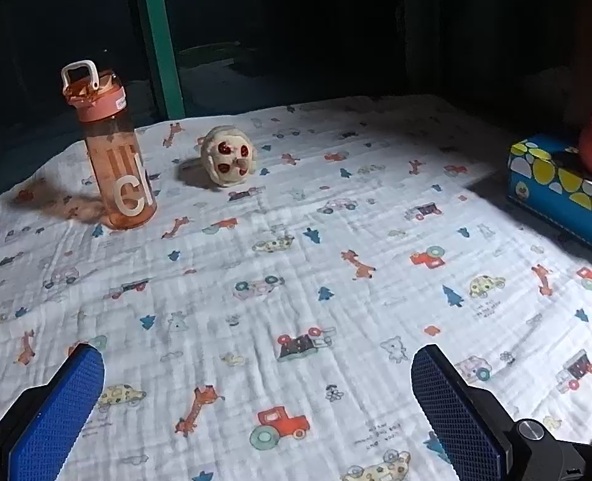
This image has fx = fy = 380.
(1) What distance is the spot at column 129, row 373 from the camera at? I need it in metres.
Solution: It's 0.306 m away.
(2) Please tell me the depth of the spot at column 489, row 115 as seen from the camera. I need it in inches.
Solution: Looks like 30.6 in.
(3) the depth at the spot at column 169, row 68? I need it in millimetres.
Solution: Close to 626 mm.
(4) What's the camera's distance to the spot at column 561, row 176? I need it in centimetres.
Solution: Depth: 39.0 cm.
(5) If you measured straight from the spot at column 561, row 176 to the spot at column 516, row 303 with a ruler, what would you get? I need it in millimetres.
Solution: ~183 mm
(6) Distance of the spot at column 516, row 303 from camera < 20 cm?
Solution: no
